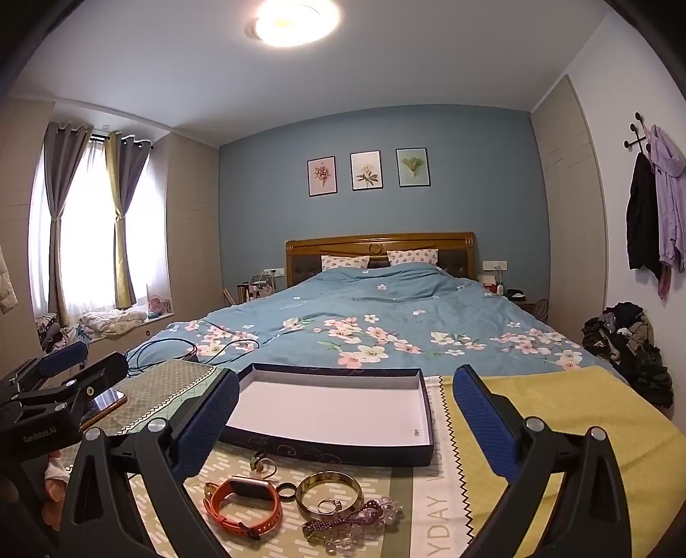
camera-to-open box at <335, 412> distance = 0.35m.
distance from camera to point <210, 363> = 0.76m.
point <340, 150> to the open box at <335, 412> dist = 2.64m.
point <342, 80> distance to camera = 1.71m.
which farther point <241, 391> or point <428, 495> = Point <241, 391>.
